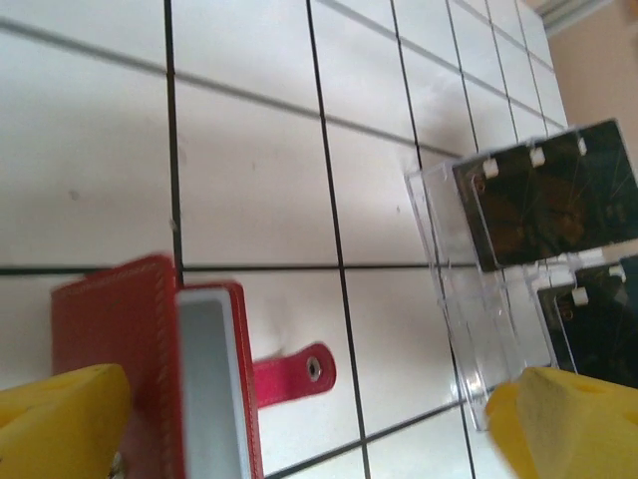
the red card holder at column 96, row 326 left/right of gripper: Left.
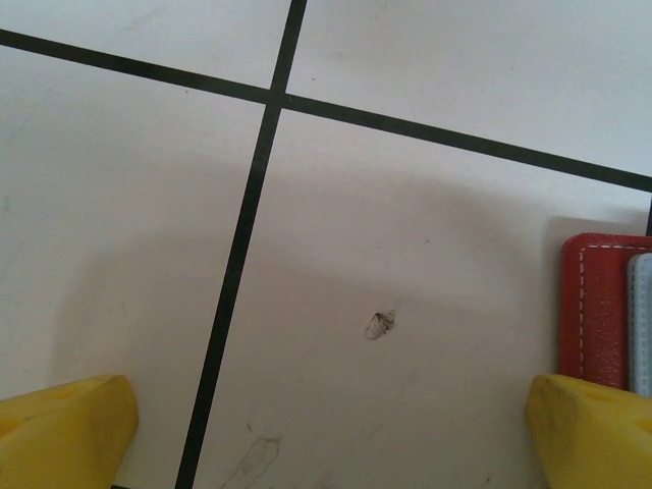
the red card holder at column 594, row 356 left/right of gripper: Right.
